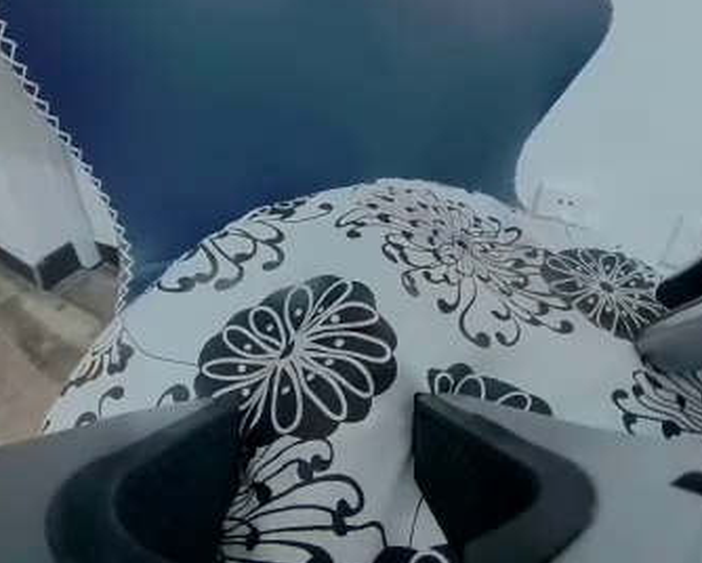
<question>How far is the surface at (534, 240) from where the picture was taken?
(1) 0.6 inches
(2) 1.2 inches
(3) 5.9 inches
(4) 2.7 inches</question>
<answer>3</answer>
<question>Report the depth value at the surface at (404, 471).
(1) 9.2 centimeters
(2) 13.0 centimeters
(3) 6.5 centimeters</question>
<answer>1</answer>
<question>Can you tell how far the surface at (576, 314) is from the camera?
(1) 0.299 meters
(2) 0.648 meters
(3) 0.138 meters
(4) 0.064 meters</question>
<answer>3</answer>
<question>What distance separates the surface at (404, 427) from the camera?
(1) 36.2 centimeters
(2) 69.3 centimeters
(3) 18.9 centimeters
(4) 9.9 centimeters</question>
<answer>4</answer>
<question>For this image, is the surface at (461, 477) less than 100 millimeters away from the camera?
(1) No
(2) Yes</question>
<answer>2</answer>
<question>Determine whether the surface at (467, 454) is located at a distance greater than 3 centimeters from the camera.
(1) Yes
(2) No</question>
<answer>1</answer>
